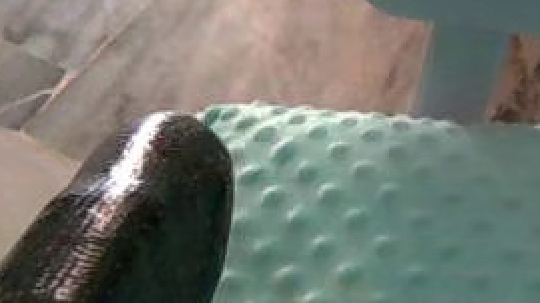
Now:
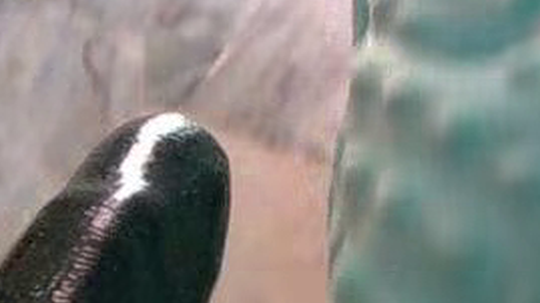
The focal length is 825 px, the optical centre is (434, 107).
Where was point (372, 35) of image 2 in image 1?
out of view
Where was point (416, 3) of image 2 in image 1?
out of view
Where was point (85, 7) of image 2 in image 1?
out of view
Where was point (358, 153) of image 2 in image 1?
out of view
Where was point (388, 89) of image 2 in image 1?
out of view
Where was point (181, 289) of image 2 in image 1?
on the gripper
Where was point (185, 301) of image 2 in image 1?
on the gripper
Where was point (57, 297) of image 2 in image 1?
on the gripper
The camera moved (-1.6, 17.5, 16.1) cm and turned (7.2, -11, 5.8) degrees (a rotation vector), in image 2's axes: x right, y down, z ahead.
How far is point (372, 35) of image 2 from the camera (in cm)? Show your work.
Match in image 1: out of view, so can't triangulate
Depth ≈ 19.0 cm
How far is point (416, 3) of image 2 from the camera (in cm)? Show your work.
Match in image 1: out of view, so can't triangulate
Depth ≈ 18.4 cm
